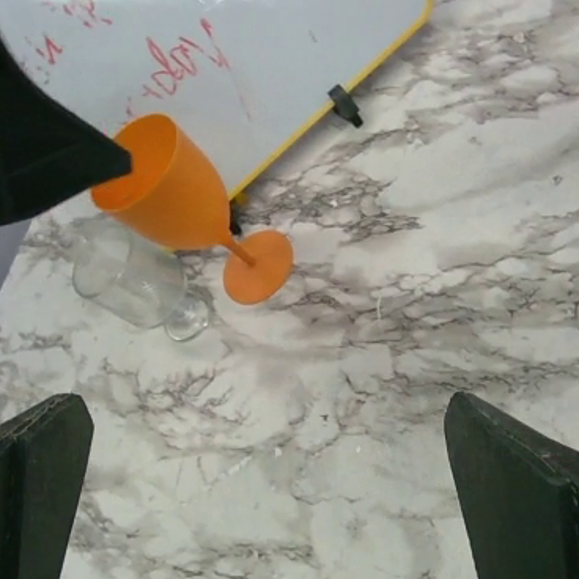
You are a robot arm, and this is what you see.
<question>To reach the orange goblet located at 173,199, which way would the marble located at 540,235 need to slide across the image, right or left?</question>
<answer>Left.</answer>
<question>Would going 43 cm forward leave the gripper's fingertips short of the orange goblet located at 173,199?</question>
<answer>No.</answer>
